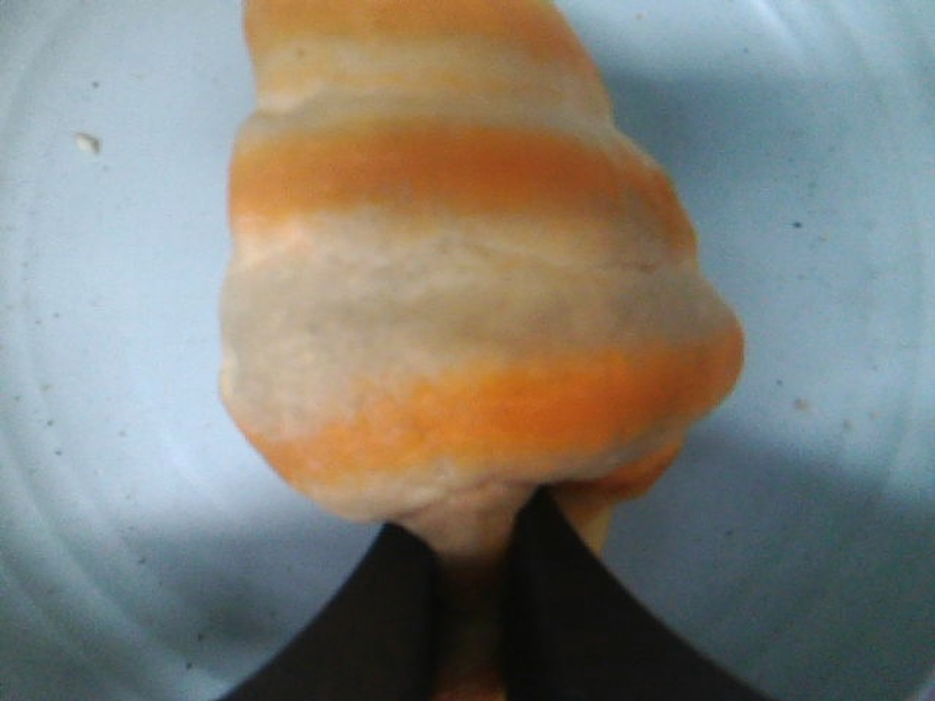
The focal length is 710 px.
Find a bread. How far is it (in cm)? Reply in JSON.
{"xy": [472, 313], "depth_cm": 8.5}
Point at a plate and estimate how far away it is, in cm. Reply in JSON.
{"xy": [164, 562], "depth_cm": 12.4}
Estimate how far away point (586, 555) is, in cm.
8.7
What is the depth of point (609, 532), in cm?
13.1
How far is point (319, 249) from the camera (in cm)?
9.0
